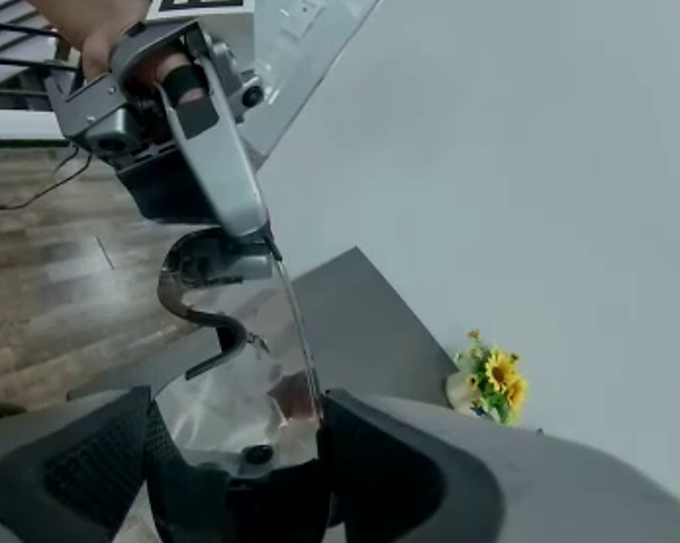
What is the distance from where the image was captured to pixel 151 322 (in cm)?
96.9

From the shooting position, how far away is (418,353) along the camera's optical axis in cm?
74.8

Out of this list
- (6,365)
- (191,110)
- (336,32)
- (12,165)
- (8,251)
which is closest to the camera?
(191,110)

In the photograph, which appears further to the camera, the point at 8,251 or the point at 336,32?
the point at 336,32

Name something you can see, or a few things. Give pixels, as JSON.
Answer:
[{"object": "glasses", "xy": [234, 471]}]

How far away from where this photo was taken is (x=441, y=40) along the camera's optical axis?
647mm

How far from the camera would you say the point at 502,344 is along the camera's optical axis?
31.45 inches

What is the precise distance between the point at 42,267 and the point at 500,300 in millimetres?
1466

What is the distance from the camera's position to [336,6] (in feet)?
7.008

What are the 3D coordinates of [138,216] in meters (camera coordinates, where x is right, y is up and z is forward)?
(-0.960, 0.261, 1.189)

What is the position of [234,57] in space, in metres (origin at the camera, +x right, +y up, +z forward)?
(-0.061, 0.143, 0.160)

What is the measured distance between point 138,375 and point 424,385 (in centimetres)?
59.7

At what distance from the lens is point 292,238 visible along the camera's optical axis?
0.952 metres

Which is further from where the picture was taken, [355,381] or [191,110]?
[355,381]

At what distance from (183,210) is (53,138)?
1.662m

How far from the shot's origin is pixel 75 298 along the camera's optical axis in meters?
0.770

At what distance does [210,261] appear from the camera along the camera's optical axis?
0.129 m

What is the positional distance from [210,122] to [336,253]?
0.791 m
